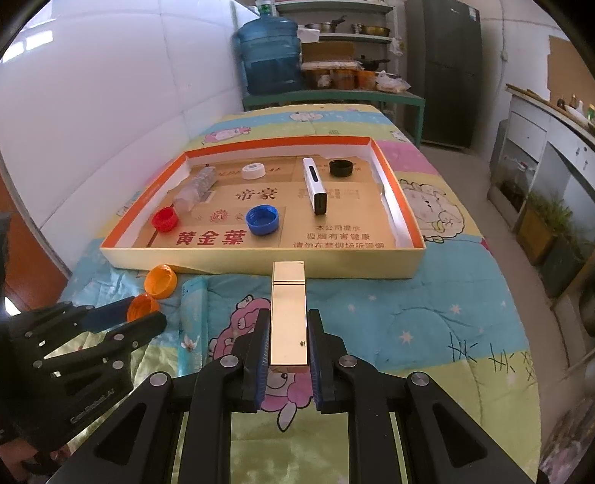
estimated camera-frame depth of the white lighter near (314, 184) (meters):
0.223
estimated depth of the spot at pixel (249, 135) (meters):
0.461
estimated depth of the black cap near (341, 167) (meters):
0.289
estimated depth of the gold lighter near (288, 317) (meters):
0.111
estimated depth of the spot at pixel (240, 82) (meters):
0.845
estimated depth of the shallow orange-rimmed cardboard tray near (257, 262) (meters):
0.169
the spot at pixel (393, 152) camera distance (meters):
0.349
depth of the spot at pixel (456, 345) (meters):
0.124
